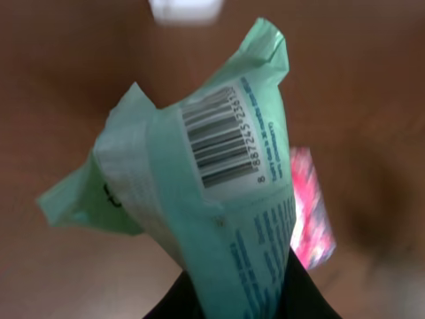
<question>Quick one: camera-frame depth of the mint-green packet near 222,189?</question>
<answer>approximately 6.3 cm</answer>
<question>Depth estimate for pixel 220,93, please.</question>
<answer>approximately 6.9 cm</answer>
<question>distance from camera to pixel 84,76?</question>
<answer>approximately 33.0 cm</answer>
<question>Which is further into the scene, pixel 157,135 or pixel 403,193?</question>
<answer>pixel 403,193</answer>
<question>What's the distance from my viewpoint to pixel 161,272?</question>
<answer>approximately 31.5 cm</answer>
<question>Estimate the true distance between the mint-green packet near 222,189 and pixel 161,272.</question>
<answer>approximately 28.3 cm</answer>
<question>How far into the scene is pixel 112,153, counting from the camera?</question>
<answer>approximately 7.0 cm</answer>
